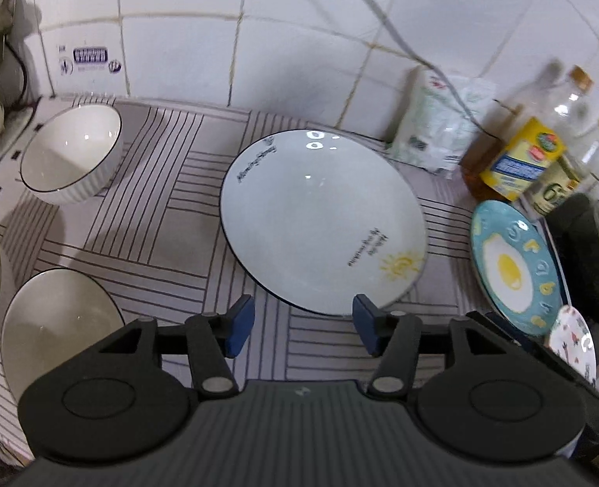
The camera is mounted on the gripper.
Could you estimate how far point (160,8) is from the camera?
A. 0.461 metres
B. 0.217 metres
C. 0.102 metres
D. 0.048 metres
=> B. 0.217 metres
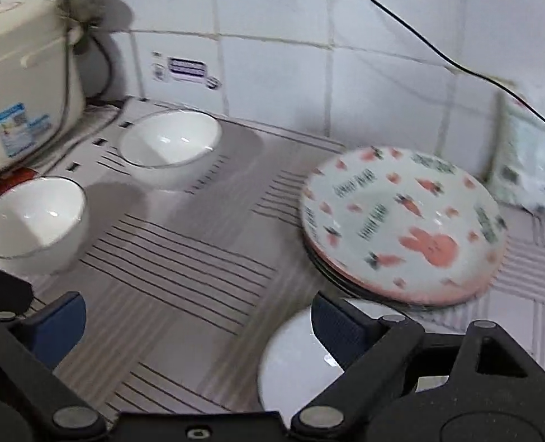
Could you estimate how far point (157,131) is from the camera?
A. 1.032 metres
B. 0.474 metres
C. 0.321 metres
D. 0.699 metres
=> B. 0.474 metres
